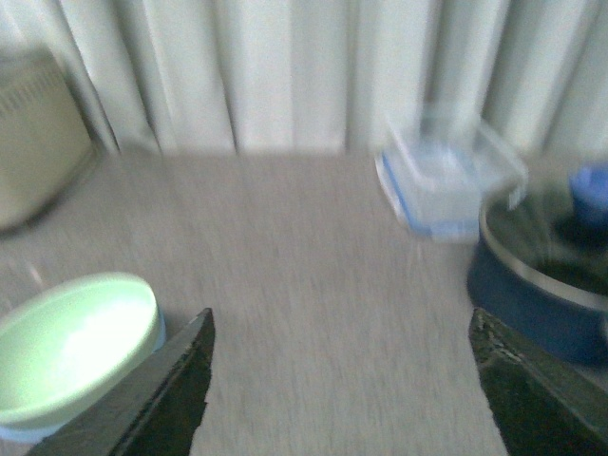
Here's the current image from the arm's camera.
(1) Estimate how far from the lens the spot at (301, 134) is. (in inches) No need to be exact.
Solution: 23
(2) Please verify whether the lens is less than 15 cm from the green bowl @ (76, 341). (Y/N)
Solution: N
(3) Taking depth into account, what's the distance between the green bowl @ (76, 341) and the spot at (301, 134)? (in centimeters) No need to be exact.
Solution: 41
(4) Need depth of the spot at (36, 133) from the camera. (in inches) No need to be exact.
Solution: 21
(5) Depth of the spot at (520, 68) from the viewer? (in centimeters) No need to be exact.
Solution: 59
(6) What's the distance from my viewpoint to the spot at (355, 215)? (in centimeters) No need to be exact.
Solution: 47
